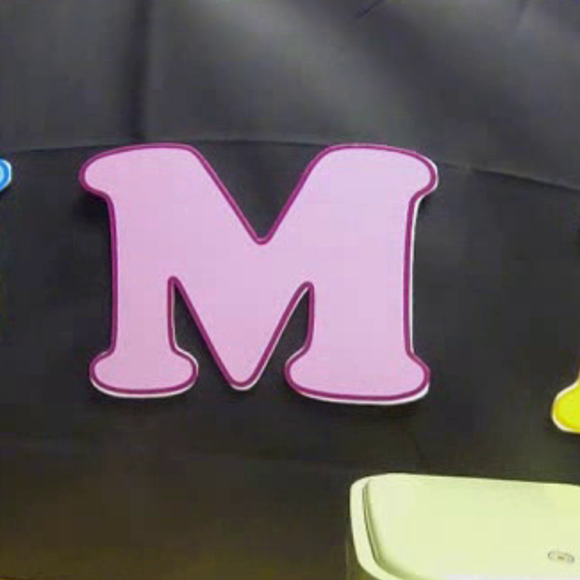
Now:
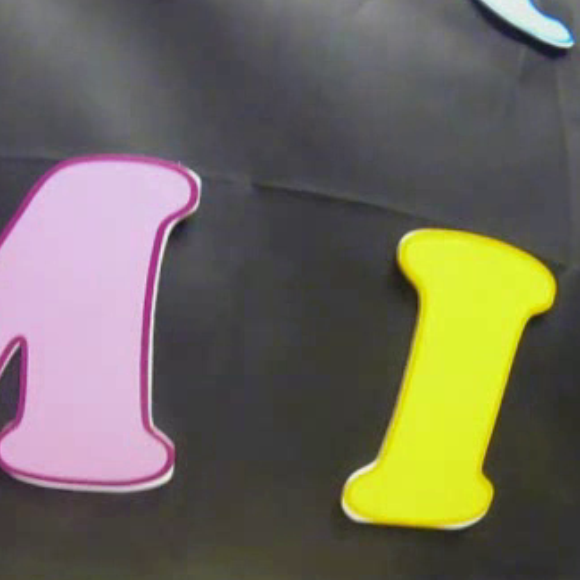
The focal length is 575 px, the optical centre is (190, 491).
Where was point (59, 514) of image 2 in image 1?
[330, 426]
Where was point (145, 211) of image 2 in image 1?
[398, 188]
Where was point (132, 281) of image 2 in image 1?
[394, 241]
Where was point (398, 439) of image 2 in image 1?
out of view
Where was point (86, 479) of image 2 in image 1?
[360, 395]
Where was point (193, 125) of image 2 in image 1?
[417, 120]
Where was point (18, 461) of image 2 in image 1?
[305, 381]
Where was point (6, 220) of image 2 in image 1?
[287, 191]
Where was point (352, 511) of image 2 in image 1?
[560, 423]
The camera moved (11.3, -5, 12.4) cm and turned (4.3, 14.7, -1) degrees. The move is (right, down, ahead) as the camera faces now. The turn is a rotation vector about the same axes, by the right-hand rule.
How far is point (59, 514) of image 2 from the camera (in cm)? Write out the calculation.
In image 1: (330, 426)
Lens distortion: too large to triangulate
Depth by eye ≈ 48.5 cm
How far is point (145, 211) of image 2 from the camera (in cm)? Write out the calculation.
In image 1: (398, 188)
Lens distortion: too large to triangulate
Depth by eye ≈ 38.9 cm
